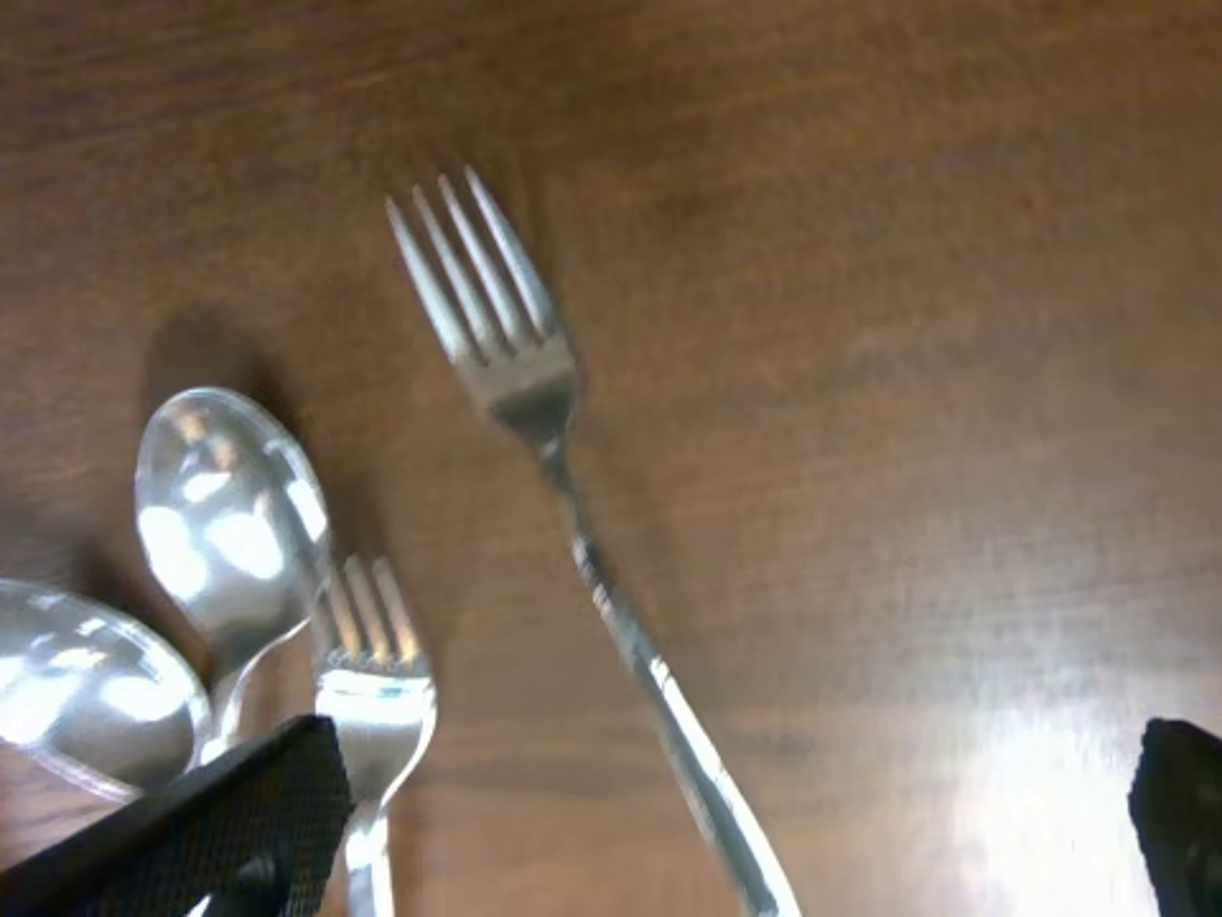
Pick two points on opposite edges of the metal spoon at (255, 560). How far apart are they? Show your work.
Actual size ≈ 3.9 cm
Opposite edges: (163, 585), (328, 541)
Size in the image = √((328 − 163)² + (585 − 541)²) = 171 px
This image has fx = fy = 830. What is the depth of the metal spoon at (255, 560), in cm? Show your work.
Depth = focal length × actual size / size in the image = 830 × 3.9 / 171 = 18.9 cm
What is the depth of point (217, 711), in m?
0.20
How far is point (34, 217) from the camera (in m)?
0.17
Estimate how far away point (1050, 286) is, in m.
0.18
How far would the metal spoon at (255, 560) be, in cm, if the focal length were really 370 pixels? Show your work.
Depth = focal length × actual size / size in the image = 370 × 3.9 / 171 = 8.4 cm
